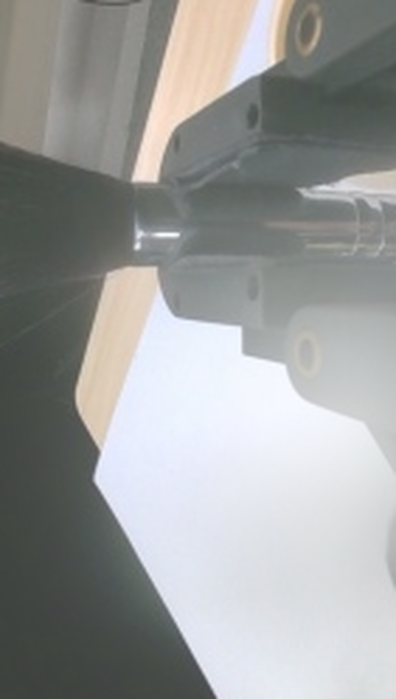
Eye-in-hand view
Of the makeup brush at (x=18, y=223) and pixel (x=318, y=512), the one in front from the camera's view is the makeup brush at (x=18, y=223).
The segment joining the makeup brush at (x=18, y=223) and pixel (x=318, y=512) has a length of 37 centimetres.
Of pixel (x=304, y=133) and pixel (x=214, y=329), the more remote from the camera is pixel (x=214, y=329).
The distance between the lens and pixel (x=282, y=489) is 43 centimetres.
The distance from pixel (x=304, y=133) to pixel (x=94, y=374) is 62 centimetres.
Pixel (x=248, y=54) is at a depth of 36 centimetres.
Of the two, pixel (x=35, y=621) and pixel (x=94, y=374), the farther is pixel (x=35, y=621).
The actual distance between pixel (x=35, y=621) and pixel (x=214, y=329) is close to 67 centimetres.
